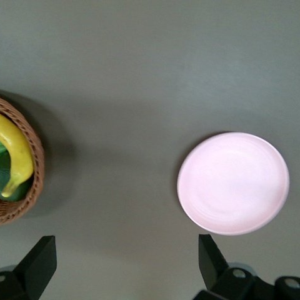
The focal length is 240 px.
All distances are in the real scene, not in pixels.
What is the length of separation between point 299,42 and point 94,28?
343mm

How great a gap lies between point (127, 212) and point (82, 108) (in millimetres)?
223

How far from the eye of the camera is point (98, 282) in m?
0.530

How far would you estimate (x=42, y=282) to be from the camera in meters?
0.128

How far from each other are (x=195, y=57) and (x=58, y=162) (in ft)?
1.050

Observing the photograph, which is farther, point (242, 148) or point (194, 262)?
point (194, 262)

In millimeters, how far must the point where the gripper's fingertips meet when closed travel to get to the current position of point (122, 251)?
381

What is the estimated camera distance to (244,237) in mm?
492

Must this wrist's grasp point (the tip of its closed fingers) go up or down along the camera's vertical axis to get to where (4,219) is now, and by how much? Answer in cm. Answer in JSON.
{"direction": "down", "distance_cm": 6.6}

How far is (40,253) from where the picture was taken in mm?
124

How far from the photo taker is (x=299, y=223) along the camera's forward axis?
18.93 inches

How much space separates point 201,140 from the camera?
1.470ft

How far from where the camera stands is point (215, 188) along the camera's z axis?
1.517 ft

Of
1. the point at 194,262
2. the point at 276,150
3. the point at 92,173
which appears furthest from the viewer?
the point at 194,262

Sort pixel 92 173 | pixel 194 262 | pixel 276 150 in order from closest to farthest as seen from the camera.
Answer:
pixel 276 150
pixel 92 173
pixel 194 262

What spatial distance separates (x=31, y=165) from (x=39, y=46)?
0.689 ft

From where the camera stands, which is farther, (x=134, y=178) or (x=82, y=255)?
(x=82, y=255)

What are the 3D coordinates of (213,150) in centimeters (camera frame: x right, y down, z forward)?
(11.5, 0.0, 44.2)

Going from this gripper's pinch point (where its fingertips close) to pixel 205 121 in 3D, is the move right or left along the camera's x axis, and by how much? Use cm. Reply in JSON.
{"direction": "right", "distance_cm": 11.6}

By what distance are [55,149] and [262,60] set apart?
1.328 ft

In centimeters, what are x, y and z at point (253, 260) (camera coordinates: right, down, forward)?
(21.6, 22.9, 50.3)

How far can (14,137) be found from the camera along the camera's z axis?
393 mm

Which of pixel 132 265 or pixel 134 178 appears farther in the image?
pixel 132 265

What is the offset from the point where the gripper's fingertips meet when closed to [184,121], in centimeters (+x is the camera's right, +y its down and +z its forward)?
(7.8, -11.3, 27.7)

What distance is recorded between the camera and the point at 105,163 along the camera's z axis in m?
0.465

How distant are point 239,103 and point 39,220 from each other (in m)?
0.457

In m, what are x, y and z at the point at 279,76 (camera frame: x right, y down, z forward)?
(0.222, -0.125, 0.419)
